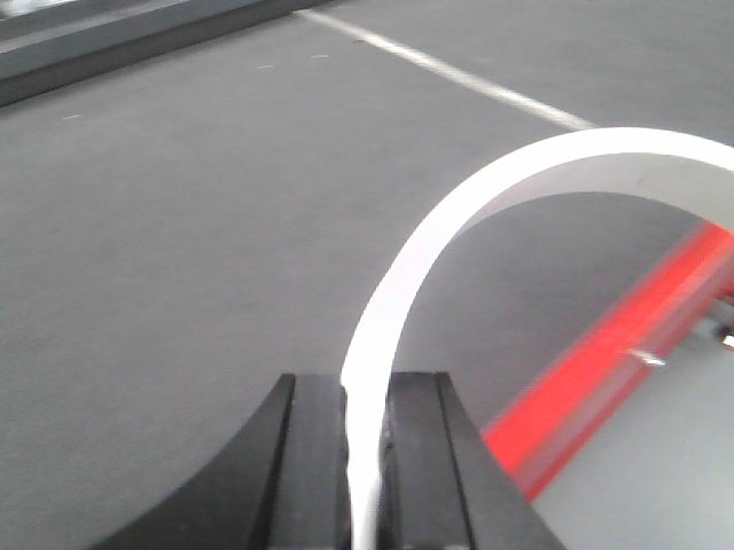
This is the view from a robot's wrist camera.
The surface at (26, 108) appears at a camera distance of 35.1 inches.
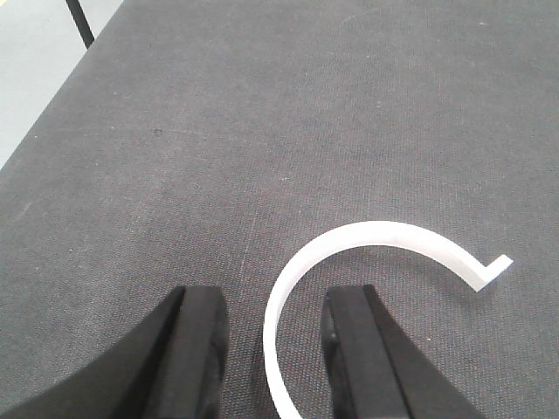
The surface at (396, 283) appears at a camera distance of 12.0 inches.
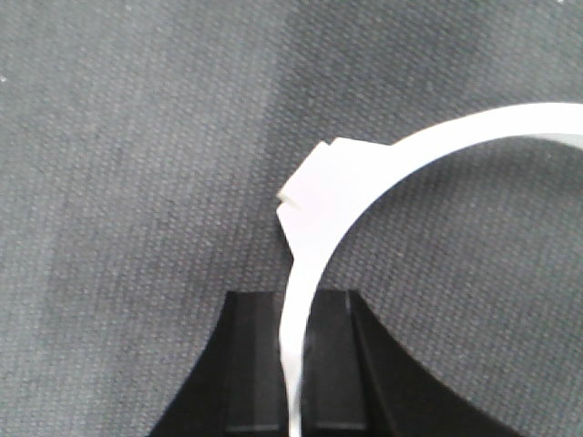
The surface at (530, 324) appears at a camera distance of 5.0 inches.
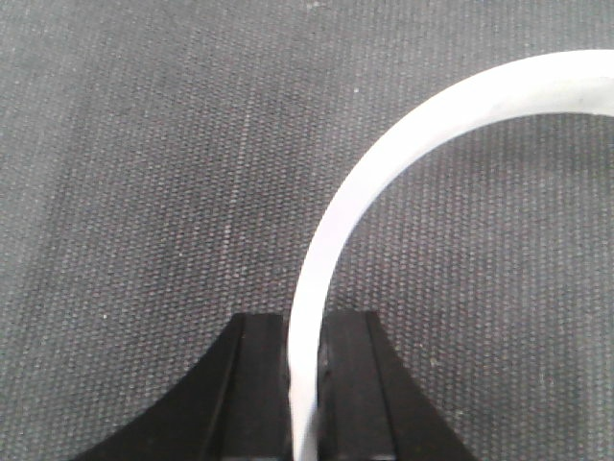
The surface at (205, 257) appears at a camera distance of 5.6 inches.
